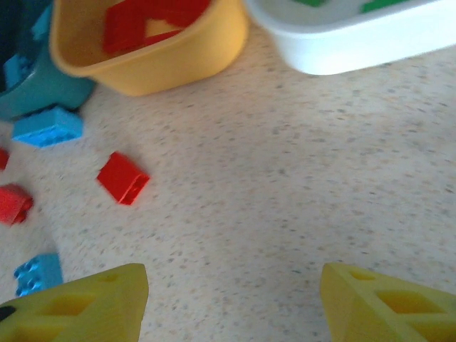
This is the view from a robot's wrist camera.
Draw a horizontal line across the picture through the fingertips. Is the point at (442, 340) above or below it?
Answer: Below.
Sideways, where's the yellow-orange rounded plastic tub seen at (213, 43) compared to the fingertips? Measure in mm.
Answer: Left by 13mm.
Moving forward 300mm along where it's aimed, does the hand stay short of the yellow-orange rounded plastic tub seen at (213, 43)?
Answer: Nope.
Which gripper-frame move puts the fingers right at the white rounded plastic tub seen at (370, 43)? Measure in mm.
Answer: Right by 77mm, up by 69mm, forward by 102mm.
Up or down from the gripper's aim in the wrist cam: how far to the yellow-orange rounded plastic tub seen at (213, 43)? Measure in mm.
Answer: Up by 68mm.
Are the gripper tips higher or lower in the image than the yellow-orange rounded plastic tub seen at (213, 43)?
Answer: Lower.
